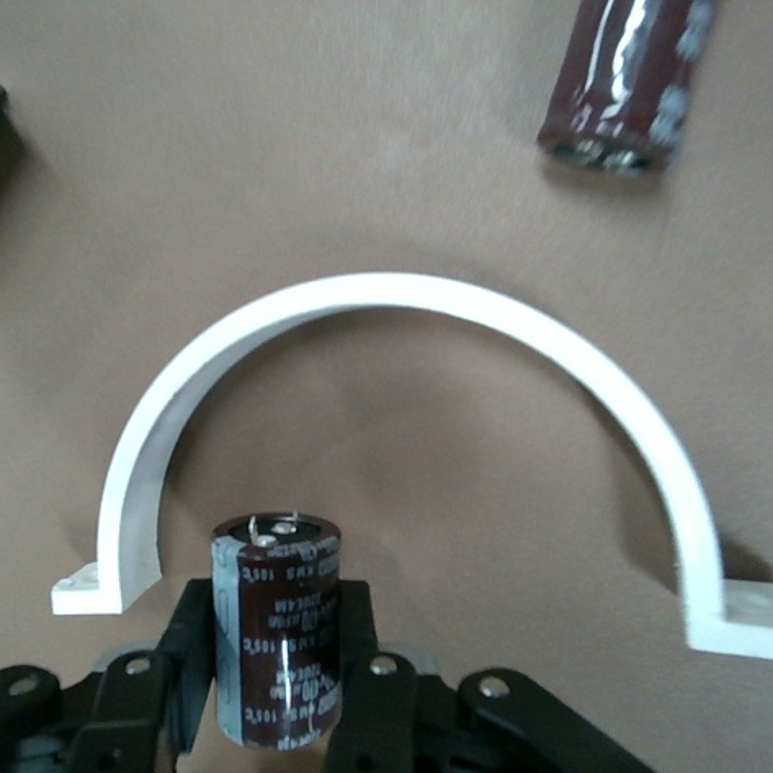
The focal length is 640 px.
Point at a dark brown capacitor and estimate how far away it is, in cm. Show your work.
Pixel: (275, 562)
Endpoints: (276, 513), (276, 747)
Span in the image = 747 - 513 = 234 px
Physical span ~ 5.1 cm
Depth = focal length * physical span / span in the image = 640 * 5.1 / 234 = 13.9 cm
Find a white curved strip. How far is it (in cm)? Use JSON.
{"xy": [732, 616], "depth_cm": 14.1}
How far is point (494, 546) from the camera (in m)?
0.17
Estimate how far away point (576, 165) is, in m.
0.16
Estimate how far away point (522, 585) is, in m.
0.17
